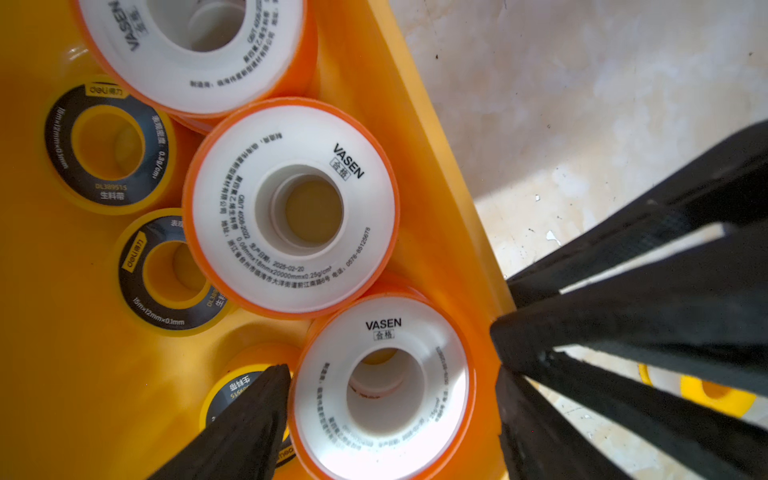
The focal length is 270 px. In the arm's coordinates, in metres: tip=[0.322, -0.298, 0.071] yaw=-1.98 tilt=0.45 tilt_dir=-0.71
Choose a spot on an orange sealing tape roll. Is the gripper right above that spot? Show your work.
Orange sealing tape roll: pixel (382, 420)
Going straight down, the gripper lands at: (379, 353)
Error right in the image ≈ 0.000 m
Error up in the image ≈ -0.017 m
Image right, in the arm's axes = (cos(yaw), sin(yaw)) = (cos(-1.98), sin(-1.98)) = (-0.398, -0.917)
Image up, in the arm's axes = (-sin(yaw), cos(yaw)) = (0.917, -0.398)
Move = error right × image right + error up × image up = 0.000 × (-0.398, -0.917) + (-0.017) × (0.917, -0.398) = (-0.016, 0.007) m
Target = tip + move = (0.322, -0.298) + (-0.016, 0.007) = (0.306, -0.291) m
Distance to move = √((-0.016)² + 0.007²) = 0.017 m
Lined up (within 0.02 m)? 0.017 < 0.02, so yes
